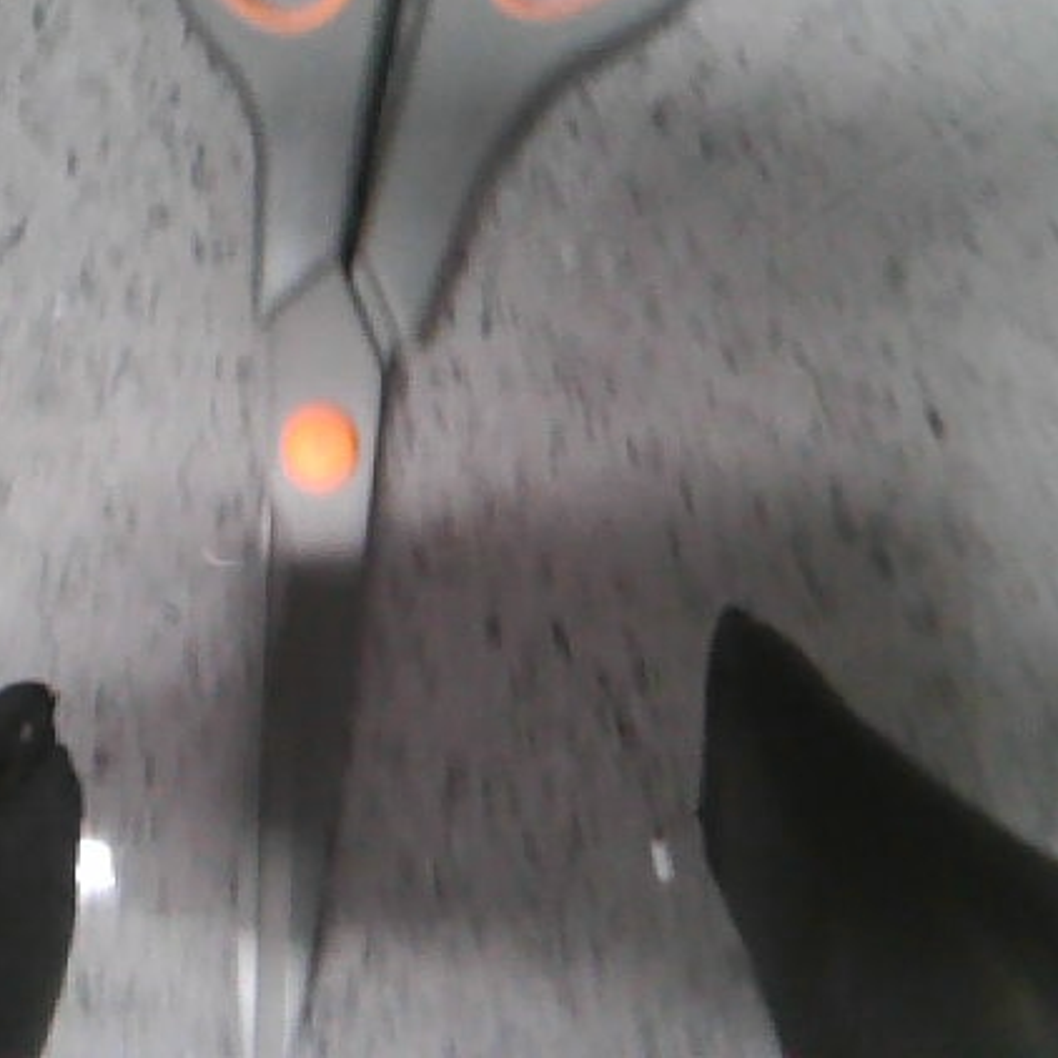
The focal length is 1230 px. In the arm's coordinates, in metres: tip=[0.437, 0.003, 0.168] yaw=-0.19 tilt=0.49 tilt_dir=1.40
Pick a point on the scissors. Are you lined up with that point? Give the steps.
Scissors: pixel (384, 129)
Spot straight below the gripper: (406, 713)
Error right in the picture ~ -0.001 m
Error up in the picture ~ 0.078 m
Picture right, in the arm's axes = (cos(yaw), sin(yaw)) = (cos(-0.19), sin(-0.19)) = (0.982, -0.189)
Picture up, in the arm's axes = (-sin(yaw), cos(yaw)) = (0.189, 0.982)
Move = error right * picture right + error up * picture up = -0.001 * (0.982, -0.189) + 0.078 * (0.189, 0.982) = (0.014, 0.077) m
Goal = tip + move = (0.437, 0.003) + (0.014, 0.077) = (0.451, 0.080) m
Distance to move = sqrt(0.014**2 + 0.077**2) = 0.078 m
Lined up (within 0.02 m)? 0.078 >= 0.02, so no
